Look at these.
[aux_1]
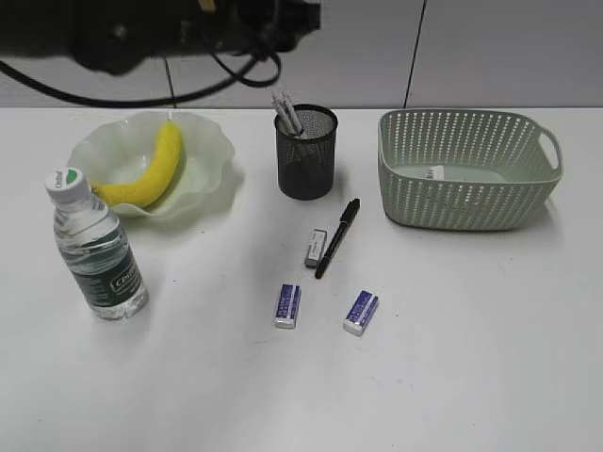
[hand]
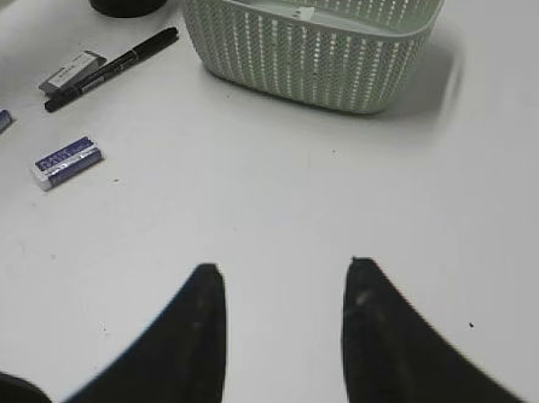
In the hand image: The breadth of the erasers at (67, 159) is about 2 centimeters.
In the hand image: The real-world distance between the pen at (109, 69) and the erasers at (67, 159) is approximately 11 centimeters.
